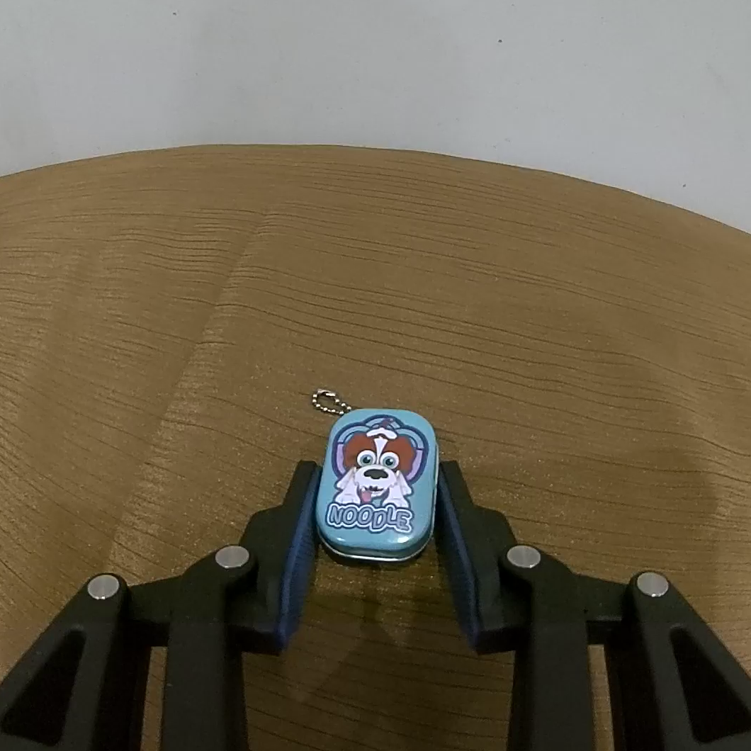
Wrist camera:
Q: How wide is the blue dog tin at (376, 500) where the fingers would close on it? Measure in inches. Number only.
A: 1
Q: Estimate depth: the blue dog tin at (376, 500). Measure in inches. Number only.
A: 4
